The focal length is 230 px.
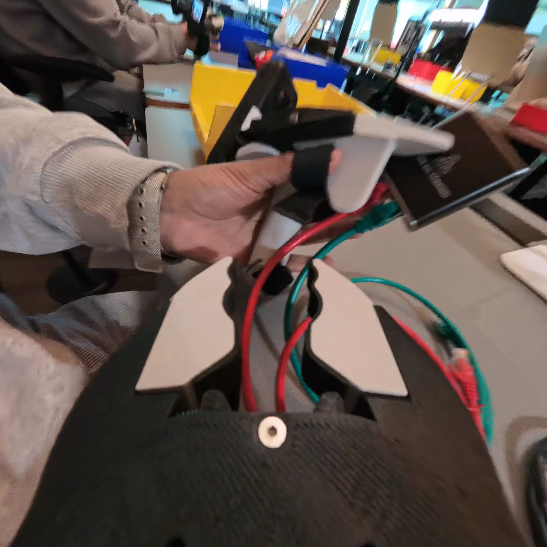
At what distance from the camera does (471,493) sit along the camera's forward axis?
0.149ft

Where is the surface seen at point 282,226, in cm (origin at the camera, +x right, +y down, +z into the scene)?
(0.6, -3.5, 17.1)

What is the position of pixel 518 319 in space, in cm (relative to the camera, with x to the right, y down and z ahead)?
(30.1, 5.6, 28.1)

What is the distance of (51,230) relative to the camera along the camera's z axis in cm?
19.1

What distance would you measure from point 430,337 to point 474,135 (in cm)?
18.8

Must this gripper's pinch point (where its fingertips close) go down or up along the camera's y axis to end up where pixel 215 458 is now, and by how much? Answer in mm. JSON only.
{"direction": "down", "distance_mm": 44}

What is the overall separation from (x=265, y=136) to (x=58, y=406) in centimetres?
22.3

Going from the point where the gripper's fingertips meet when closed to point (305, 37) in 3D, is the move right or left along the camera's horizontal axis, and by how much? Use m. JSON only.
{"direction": "right", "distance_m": 0.114}

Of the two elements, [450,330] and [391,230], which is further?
[391,230]

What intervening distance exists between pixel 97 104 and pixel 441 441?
1.13 m

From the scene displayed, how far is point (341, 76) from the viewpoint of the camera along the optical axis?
72.0 centimetres

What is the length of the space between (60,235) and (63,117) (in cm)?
9.3

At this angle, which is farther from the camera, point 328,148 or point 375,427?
point 328,148

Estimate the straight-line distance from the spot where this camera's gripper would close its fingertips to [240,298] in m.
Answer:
0.10

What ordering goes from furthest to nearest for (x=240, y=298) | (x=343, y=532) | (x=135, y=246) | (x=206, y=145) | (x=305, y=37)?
(x=305, y=37)
(x=206, y=145)
(x=240, y=298)
(x=135, y=246)
(x=343, y=532)

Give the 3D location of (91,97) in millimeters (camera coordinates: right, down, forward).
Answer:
(-599, -580, 757)

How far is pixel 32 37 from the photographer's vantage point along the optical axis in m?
0.64

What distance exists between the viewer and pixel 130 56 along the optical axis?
66.5cm

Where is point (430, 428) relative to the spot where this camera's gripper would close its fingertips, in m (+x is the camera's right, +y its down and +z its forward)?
(0.038, 0.044, -0.090)

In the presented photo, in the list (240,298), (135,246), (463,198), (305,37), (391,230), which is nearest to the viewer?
(463,198)

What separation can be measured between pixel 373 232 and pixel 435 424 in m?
0.33

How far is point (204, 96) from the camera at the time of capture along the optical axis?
43.4 cm

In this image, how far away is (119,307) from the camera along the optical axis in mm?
290

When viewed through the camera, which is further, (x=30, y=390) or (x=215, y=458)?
(x=30, y=390)

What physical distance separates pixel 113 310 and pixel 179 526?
0.31 m

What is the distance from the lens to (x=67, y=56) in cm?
68.6

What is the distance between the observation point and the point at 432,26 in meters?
1.54
